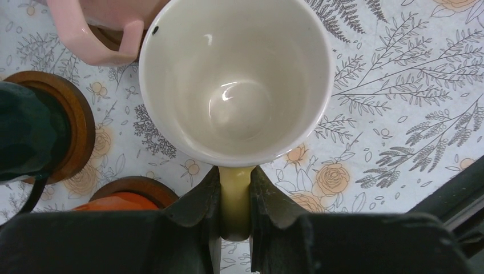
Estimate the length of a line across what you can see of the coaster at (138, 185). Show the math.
True size ~ 7.3 cm
Edge pixels: (102, 187), (176, 195)
Apparent size = sqrt((176 - 102)**2 + (195 - 187)**2) = 74 px
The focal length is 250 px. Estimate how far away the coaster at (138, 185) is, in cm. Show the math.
Depth = focal length * true size / apparent size = 250 * 7.3 / 74 = 24.7 cm
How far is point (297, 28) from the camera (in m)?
0.11
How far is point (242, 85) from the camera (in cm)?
15.0
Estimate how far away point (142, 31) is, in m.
0.17
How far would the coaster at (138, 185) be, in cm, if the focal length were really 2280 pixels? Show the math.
Depth = focal length * true size / apparent size = 2280 * 7.3 / 74 = 224.9 cm
